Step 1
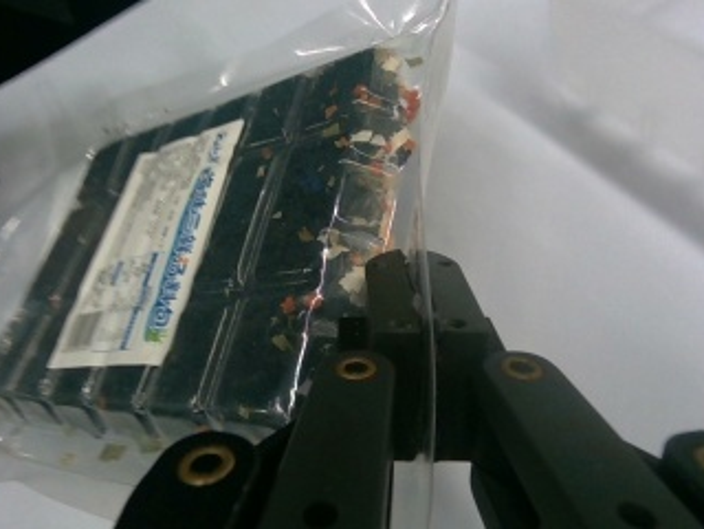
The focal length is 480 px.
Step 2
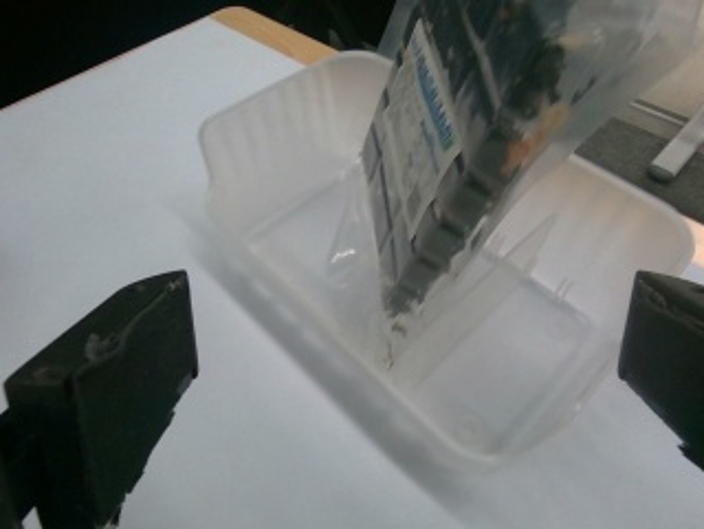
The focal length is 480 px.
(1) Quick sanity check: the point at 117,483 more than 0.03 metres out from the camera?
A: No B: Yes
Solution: B
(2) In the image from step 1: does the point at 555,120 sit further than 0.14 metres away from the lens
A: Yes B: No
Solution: A
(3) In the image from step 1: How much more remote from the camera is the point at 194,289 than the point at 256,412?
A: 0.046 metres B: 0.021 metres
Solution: A
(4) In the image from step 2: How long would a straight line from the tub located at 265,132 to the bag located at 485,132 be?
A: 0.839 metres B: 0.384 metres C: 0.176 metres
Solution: C
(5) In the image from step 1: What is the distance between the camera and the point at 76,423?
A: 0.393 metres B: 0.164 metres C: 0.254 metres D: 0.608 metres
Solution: B
